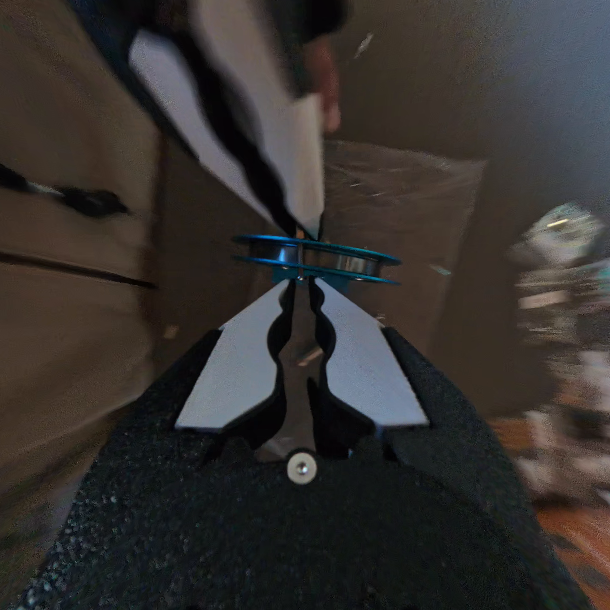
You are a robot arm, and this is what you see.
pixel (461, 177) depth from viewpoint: 22.4 centimetres
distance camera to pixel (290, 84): 8.4 centimetres
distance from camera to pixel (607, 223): 20.8 centimetres
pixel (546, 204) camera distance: 21.5 centimetres
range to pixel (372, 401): 6.9 centimetres
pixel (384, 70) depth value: 23.0 centimetres
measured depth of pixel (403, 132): 23.0 centimetres
